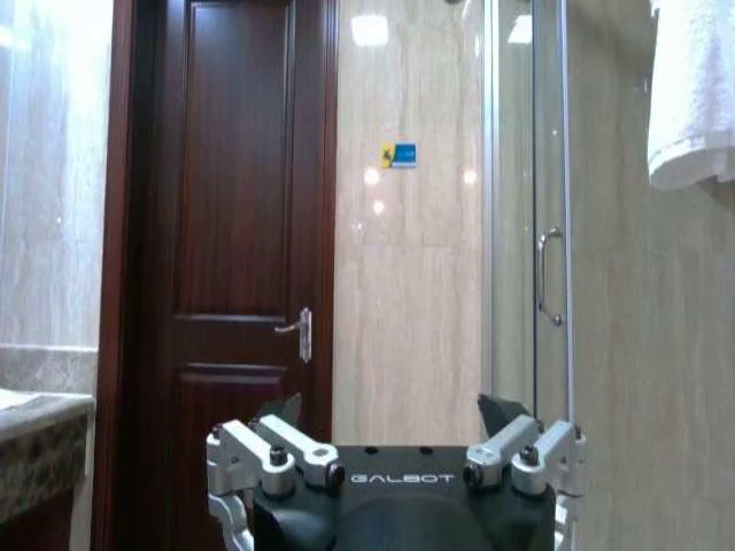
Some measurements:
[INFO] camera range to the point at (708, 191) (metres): 1.29
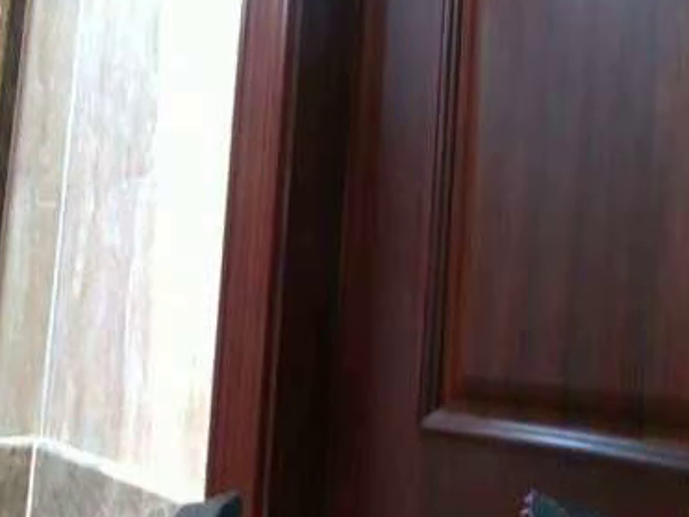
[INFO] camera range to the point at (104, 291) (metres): 0.83
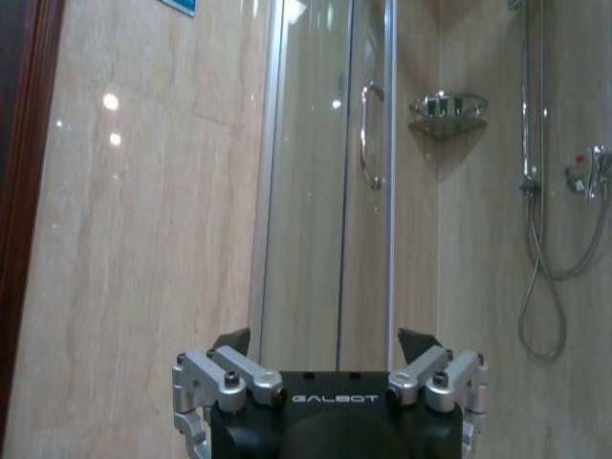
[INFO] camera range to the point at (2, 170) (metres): 0.65
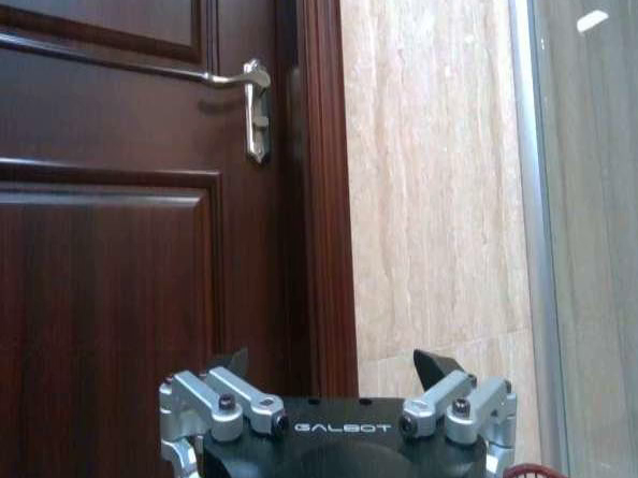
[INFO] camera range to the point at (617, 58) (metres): 1.10
